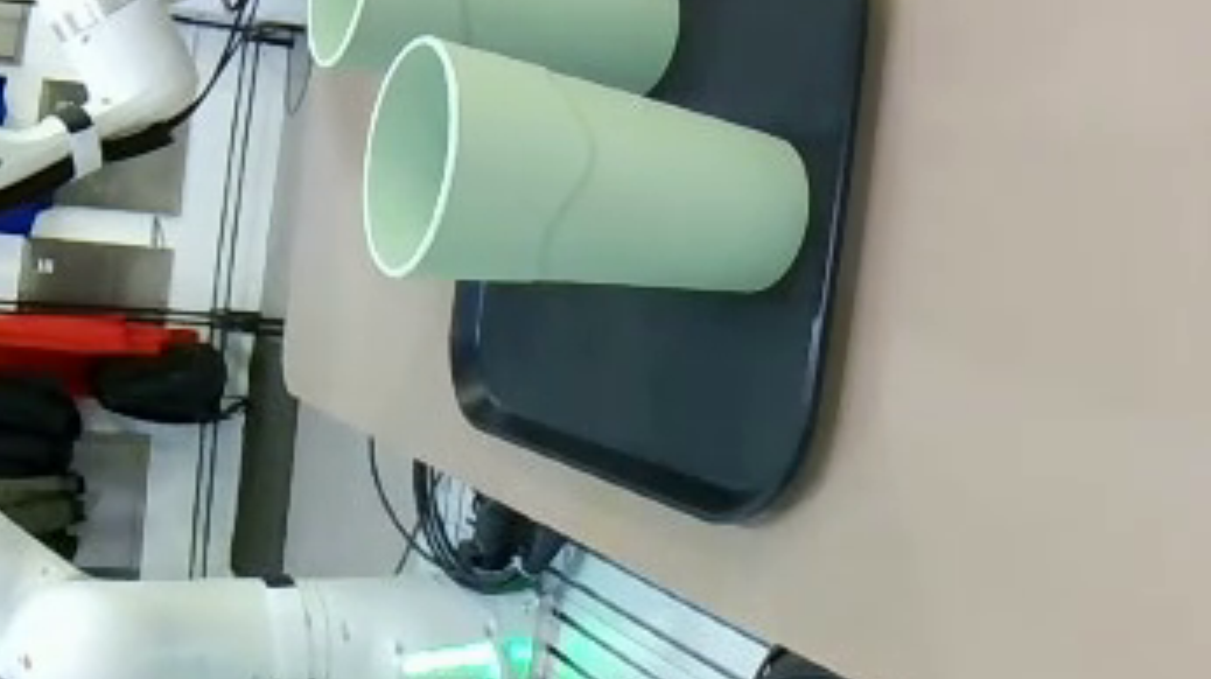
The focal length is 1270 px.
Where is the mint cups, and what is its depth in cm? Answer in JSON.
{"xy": [572, 162], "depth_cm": 42.7}
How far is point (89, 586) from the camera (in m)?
0.878
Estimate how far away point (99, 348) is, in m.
3.972
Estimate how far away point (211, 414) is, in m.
4.130
